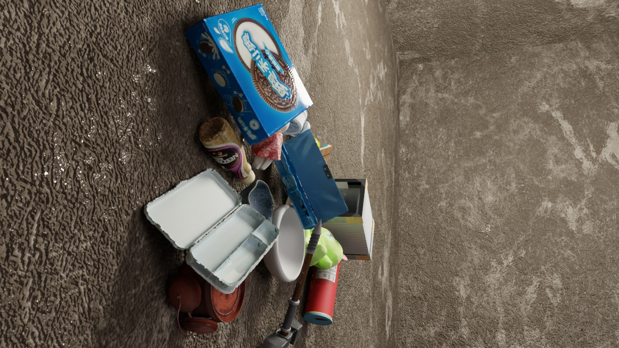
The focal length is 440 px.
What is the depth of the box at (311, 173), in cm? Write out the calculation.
Edges: (289, 138), (328, 220)
Actual size across the line of sight ≈ 21.4 cm
Size in pixels = √((328 - 289)² + (220 - 138)²) = 91 px
Distance = focal length · actual size / size in pixels = 440 · 21.4 / 91 = 103.5 cm
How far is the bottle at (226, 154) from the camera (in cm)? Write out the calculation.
Edges: (206, 120), (249, 184)
Actual size across the line of sight ≈ 14.8 cm
Size in pixels = √((249 - 206)² + (184 - 120)²) = 77 px
Distance = focal length · actual size / size in pixels = 440 · 14.8 / 77 = 84.6 cm
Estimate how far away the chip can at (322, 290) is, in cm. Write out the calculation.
Edges: (324, 269), (316, 324)
Actual size across the line of sight ≈ 16.0 cm
Size in pixels = √((324 - 316)² + (324 - 269)²) = 56 px
Distance = focal length · actual size / size in pixels = 440 · 16.0 / 56 = 125.7 cm
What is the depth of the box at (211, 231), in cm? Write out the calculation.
Edges: (156, 197), (245, 279)
Actual size across the line of sight ≈ 20.1 cm
Size in pixels = √((245 - 156)² + (279 - 197)²) = 121 px
Distance = focal length · actual size / size in pixels = 440 · 20.1 / 121 = 73.1 cm
